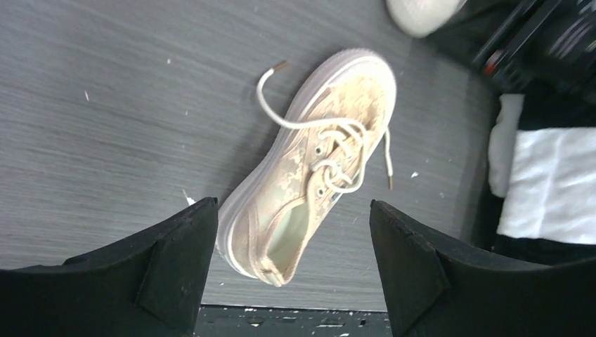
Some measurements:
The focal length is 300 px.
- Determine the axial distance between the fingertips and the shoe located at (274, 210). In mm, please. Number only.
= 54
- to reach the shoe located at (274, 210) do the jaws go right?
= No.
